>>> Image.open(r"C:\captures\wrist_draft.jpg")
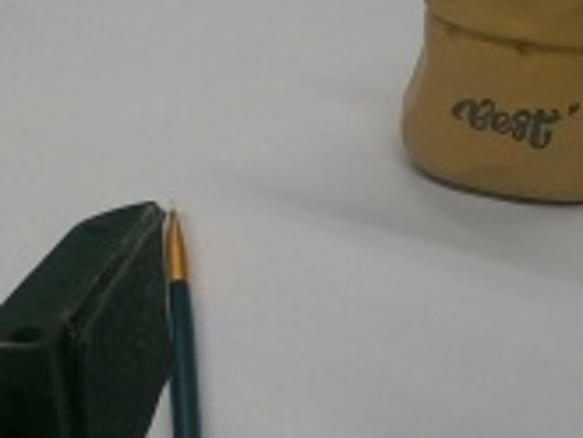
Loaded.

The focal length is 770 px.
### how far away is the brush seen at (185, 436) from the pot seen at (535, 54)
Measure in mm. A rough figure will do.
147

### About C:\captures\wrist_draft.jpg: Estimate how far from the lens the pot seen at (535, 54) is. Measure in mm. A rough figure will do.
226

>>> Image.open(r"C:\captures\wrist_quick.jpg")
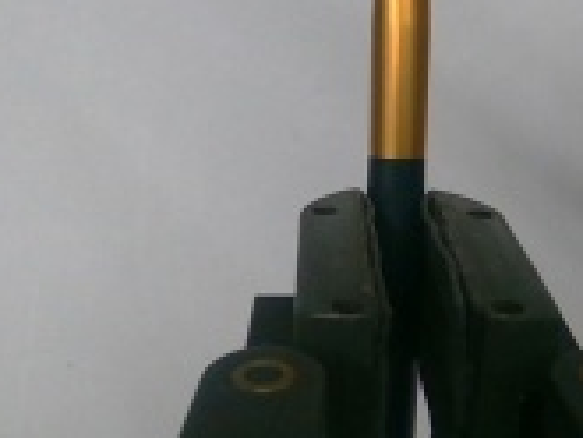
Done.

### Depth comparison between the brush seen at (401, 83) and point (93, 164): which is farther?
point (93, 164)

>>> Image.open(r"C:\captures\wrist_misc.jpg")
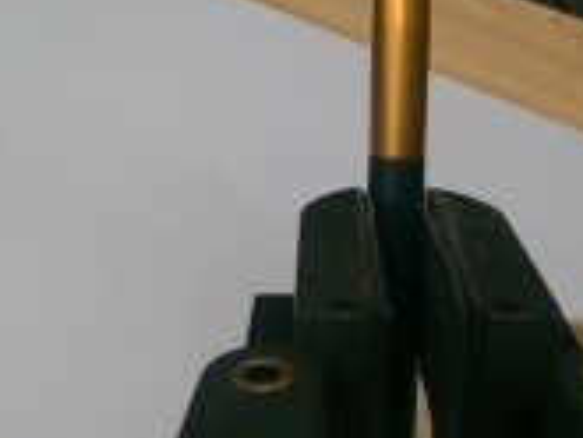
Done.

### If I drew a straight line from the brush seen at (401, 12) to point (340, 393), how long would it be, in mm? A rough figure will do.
41

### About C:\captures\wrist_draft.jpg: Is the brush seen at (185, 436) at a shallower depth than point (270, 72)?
Yes

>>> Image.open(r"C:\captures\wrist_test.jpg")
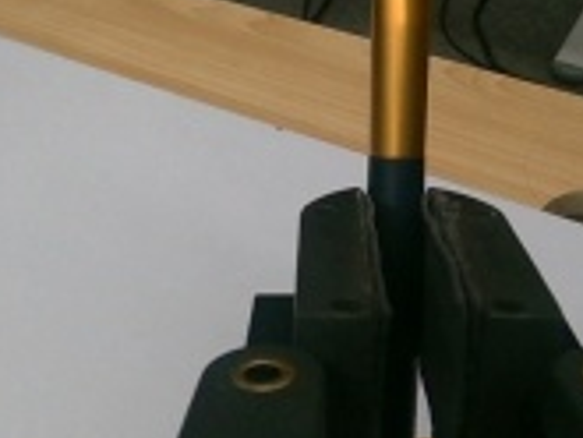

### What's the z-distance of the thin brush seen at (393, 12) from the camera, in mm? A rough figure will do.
82

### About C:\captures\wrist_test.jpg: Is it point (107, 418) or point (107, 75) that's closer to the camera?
point (107, 418)

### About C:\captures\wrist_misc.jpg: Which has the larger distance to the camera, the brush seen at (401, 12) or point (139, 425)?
point (139, 425)

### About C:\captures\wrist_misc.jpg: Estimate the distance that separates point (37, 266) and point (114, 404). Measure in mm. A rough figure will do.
77

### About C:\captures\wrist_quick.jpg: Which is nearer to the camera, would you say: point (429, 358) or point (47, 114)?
point (429, 358)

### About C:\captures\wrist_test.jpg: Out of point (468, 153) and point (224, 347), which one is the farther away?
point (468, 153)

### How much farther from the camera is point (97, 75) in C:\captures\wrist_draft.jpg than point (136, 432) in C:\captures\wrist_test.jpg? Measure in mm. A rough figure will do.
86

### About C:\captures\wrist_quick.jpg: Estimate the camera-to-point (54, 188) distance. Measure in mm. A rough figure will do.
215

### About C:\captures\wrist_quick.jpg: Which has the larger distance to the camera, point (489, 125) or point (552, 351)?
point (489, 125)

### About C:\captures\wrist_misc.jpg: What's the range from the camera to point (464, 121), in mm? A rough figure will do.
361

